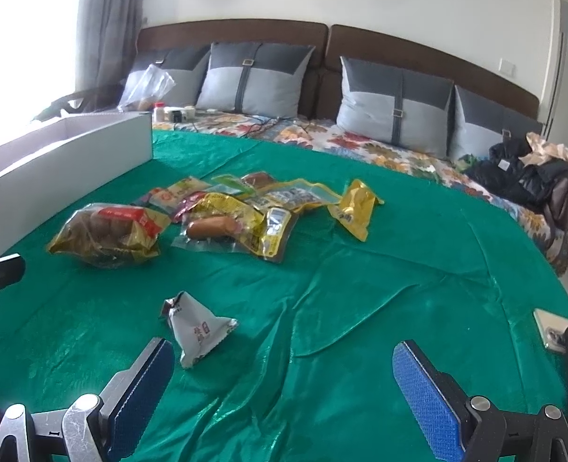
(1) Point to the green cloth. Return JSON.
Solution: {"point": [332, 326]}
